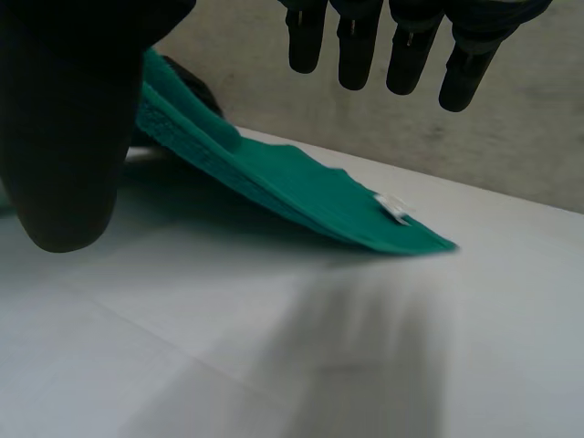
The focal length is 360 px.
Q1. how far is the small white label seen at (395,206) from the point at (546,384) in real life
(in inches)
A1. roughly 10.0 inches

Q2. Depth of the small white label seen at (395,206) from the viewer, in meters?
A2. roughly 0.433 meters

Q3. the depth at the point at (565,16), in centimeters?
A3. roughly 47.3 centimeters

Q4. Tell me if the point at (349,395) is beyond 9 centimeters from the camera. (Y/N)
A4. Y

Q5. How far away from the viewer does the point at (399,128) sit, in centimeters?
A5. roughly 62.6 centimeters

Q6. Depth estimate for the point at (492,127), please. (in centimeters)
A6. roughly 56.3 centimeters

